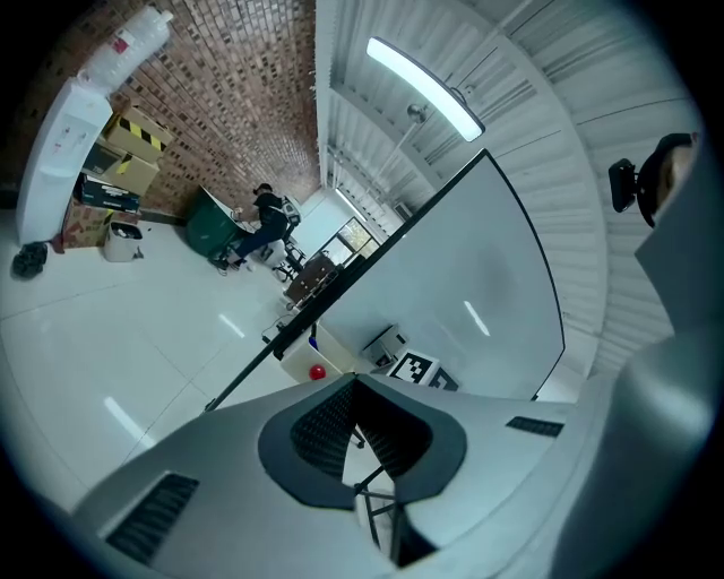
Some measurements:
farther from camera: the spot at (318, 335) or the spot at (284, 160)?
The spot at (284, 160)
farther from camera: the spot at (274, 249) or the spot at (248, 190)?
The spot at (274, 249)
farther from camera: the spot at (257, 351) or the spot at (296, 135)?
The spot at (296, 135)
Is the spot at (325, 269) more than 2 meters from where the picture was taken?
Yes
